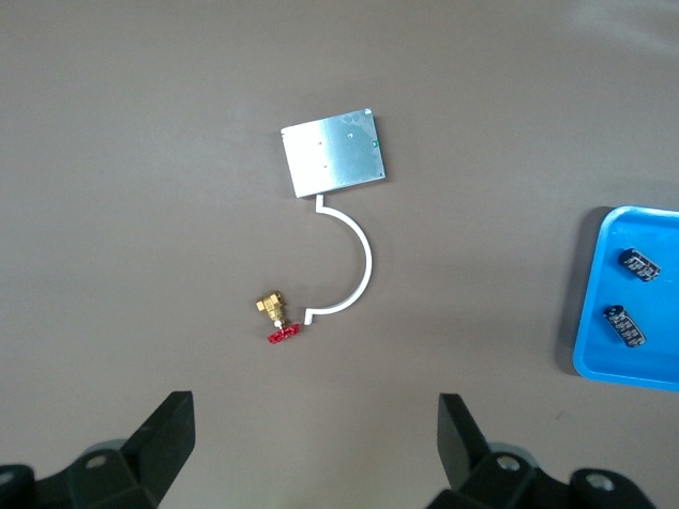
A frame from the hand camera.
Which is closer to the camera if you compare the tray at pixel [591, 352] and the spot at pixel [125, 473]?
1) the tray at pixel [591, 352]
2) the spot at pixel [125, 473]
2
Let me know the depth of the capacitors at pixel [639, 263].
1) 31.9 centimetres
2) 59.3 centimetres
2
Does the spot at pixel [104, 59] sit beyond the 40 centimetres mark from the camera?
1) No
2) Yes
2
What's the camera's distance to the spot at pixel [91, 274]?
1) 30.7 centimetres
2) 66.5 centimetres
2
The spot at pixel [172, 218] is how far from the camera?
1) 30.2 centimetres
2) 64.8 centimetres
2
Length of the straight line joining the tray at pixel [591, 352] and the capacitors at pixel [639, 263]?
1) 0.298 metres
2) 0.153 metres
2
